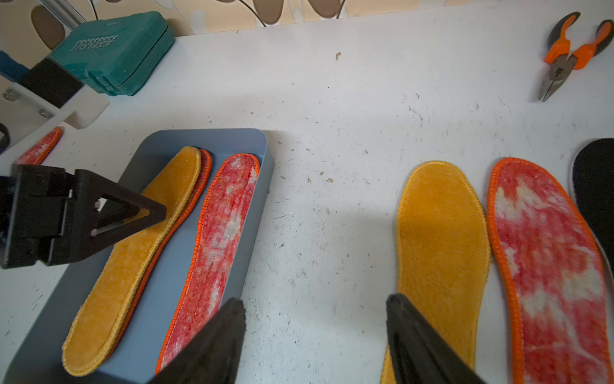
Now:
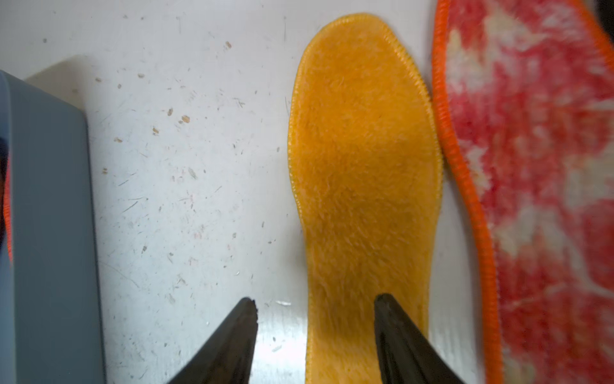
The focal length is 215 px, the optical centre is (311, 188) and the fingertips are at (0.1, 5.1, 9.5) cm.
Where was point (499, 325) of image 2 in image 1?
[523, 359]
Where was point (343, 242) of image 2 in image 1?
[426, 278]
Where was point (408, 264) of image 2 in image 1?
[466, 303]
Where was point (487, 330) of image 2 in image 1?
[515, 361]
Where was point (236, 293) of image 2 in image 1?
[340, 293]
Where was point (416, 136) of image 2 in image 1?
[475, 232]
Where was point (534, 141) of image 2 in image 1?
[544, 256]
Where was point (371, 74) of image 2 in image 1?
[452, 193]
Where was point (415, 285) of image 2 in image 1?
[470, 317]
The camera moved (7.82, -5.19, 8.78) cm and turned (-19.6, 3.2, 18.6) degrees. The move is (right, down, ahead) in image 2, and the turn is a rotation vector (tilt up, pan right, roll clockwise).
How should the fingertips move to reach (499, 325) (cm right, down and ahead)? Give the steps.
In image 1: (523, 359)
Lens distortion: small
Corrected for the turn = (523, 359) rotated by (19.6, -3.2, -18.6) degrees = (501, 201)
Shift in y = 201 - 325 = -124 px
Pixels from centre = 201 - 188 = 13 px
Depth = (focal length * move down - pixels from centre * move ahead) / shift = (215 * (-5.19) - 13 * 8.78) / (-124) = (-1115.85 - 114.14) / (-124) = -1229.99 / (-124) = 9.9 cm
Right of the camera: about 8.6 cm
Down from the camera: about 5.9 cm
Offset = (right, down, depth) - fingertips = (8.6, 5.9, 9.9) - (0.1, 5.1, 9.5) = (8.5, 0.8, 0.4) cm
Between the fingers? no
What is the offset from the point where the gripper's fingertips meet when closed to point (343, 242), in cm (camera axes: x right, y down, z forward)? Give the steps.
In image 1: (426, 278)
Lens distortion: small
Corrected for the turn = (426, 278) rotated by (19.6, -3.2, -18.6) degrees = (415, 164)
Shift in y = 164 - 242 = -78 px
Pixels from centre = 164 - 188 = -24 px
Depth = (focal length * move down - pixels from centre * move ahead) / shift = (215 * (-5.19) - (-24) * 8.78) / (-78) = (-1115.85 - (-210.72)) / (-78) = -905.13 / (-78) = 11.6 cm
Right of the camera: about 1.7 cm
Down from the camera: about 2.7 cm
Offset = (right, down, depth) - fingertips = (1.7, 2.7, 11.6) - (0.1, 5.1, 9.5) = (1.6, -2.4, 2.1) cm
Between the fingers? no
